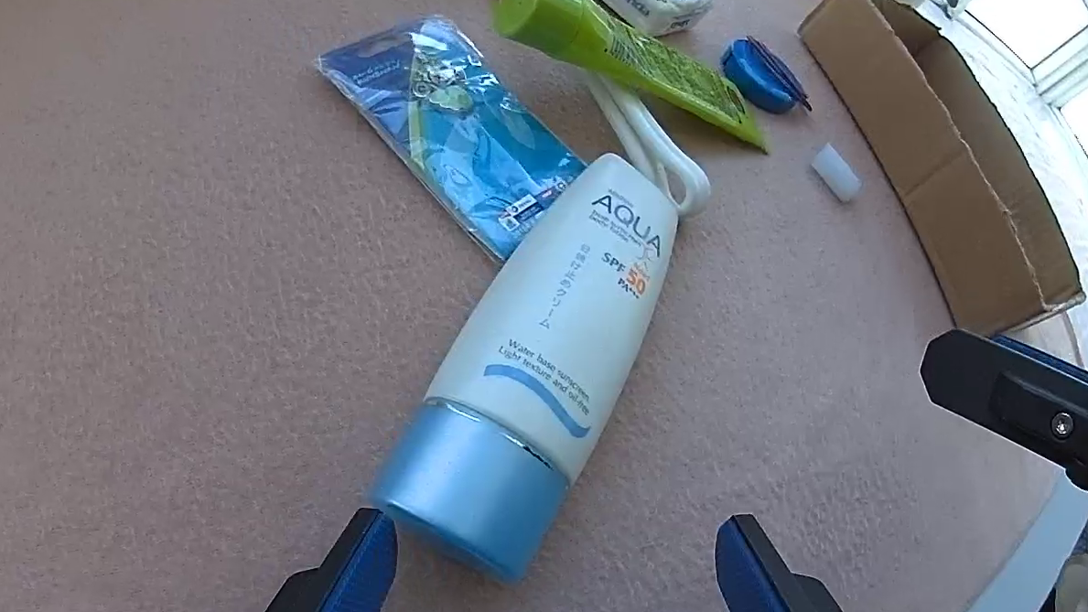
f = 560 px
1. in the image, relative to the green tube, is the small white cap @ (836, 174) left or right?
right
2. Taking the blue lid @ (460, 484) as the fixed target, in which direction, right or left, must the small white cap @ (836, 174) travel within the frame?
left
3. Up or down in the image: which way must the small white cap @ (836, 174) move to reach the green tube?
up
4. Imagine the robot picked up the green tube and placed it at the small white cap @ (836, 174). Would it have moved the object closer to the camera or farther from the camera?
farther
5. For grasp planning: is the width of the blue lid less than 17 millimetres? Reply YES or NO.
NO
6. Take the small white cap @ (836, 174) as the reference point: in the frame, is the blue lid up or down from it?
down
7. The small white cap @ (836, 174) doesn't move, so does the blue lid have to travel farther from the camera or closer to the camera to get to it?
farther
